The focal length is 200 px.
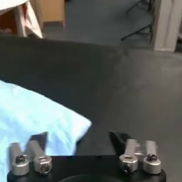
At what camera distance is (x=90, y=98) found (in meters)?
0.372

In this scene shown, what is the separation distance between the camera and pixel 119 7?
3.427 meters

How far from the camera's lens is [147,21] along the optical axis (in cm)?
288.1

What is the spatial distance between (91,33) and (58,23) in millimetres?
547

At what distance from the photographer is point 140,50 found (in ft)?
1.649

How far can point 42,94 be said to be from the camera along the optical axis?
38.3cm

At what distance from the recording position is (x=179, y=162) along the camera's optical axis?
0.273 meters

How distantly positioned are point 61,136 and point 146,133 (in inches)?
5.06

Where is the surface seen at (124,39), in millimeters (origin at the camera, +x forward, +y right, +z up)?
(2421, 393, 616)

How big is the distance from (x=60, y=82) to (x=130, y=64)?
16.2cm

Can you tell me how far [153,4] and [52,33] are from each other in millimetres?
1624

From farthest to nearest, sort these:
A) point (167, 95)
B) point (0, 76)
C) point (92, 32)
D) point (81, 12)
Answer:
point (81, 12) > point (92, 32) > point (0, 76) > point (167, 95)

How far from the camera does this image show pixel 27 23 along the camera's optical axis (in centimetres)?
120.0

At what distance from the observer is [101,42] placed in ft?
7.945

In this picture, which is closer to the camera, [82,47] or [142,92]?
[142,92]

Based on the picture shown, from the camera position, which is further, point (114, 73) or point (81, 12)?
point (81, 12)

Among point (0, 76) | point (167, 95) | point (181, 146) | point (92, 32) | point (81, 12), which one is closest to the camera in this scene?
point (181, 146)

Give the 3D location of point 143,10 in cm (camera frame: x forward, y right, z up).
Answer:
(328.2, 83.1, 129.7)

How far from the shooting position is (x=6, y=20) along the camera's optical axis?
121.4 centimetres

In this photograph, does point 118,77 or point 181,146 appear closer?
point 181,146

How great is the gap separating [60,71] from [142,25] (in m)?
2.581

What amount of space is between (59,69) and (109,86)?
12.3 cm

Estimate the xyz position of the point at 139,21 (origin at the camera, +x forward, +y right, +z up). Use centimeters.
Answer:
(289.2, 68.1, 98.0)
